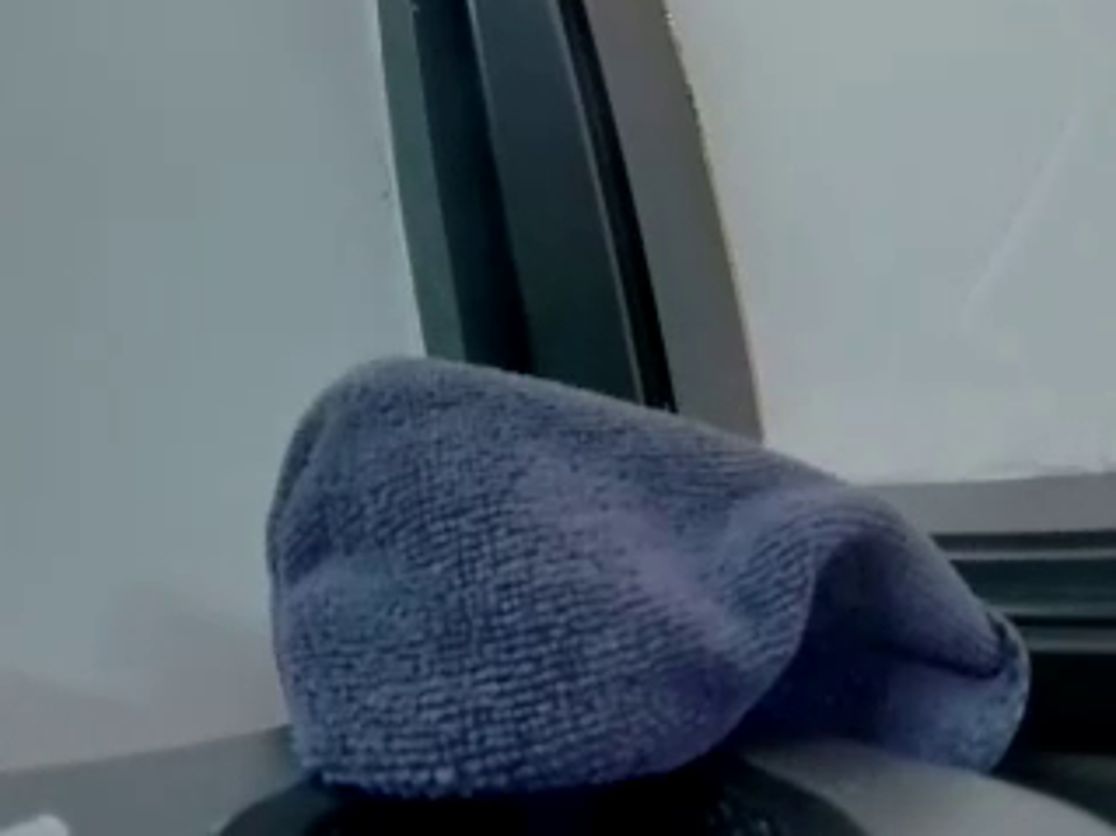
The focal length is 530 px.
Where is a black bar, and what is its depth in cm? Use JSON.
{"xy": [652, 110], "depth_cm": 17.3}
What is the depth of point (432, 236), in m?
0.186
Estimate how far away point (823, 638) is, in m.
0.079
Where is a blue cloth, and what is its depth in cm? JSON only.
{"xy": [530, 585], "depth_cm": 6.4}
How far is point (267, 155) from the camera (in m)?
0.178
